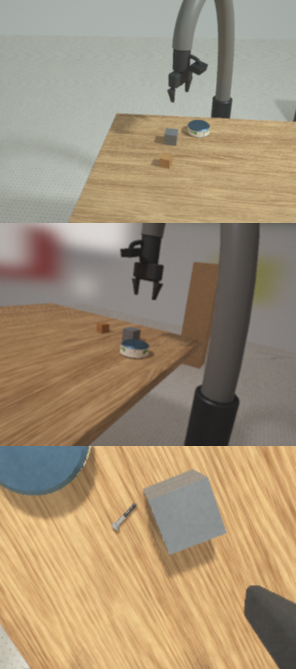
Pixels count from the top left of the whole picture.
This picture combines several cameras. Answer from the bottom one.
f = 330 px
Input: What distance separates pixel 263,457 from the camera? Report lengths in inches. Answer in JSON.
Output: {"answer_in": 10.9}
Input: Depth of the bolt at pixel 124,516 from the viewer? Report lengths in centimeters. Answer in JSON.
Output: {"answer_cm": 27.9}
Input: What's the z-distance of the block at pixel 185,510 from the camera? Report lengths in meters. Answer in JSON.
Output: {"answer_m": 0.241}
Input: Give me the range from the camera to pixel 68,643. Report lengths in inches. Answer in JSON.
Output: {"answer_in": 12.9}
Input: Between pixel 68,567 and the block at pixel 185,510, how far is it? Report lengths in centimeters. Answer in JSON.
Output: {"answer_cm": 12.2}
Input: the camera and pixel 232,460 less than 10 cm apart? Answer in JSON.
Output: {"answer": false}
